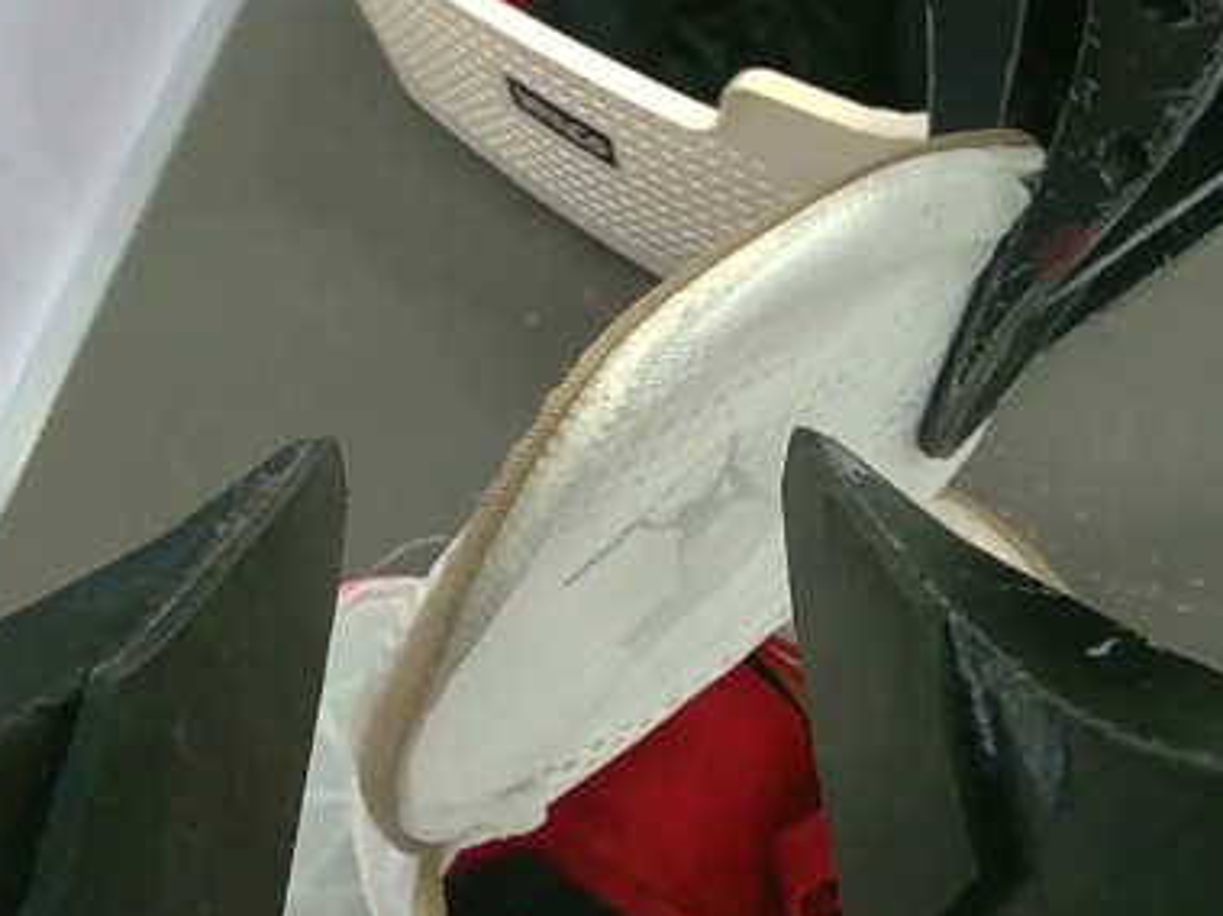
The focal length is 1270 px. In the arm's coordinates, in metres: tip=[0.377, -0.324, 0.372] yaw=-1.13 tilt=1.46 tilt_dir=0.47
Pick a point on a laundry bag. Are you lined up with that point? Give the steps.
Laundry bag: at (614, 578)
Spot straight below the gripper: (574, 500)
Gap right in the picture ≈ -0.006 m, after correcting for the viewing angle (in raw pixels, the point is right of the landing spot)
Gap up in the picture ≈ 0.010 m, after correcting for the viewing angle (in raw pixels, the point is below the landing spot)
Picture right, in the arm's axes = (cos(yaw), sin(yaw)) = (cos(-1.13), sin(-1.13)) = (0.427, -0.904)
Picture up, in the arm's axes = (-sin(yaw), cos(yaw)) = (0.904, 0.427)
Move = gap right × picture right + gap up × picture up = -0.006 × (0.427, -0.904) + 0.010 × (0.904, 0.427) = (0.006, 0.010) m
Target = tip + move = (0.377, -0.324) + (0.006, 0.010) = (0.383, -0.314) m
Distance to move = √(0.006² + 0.010²) = 0.012 m
Lined up (within 0.02 m)? 0.012 < 0.02, so yes
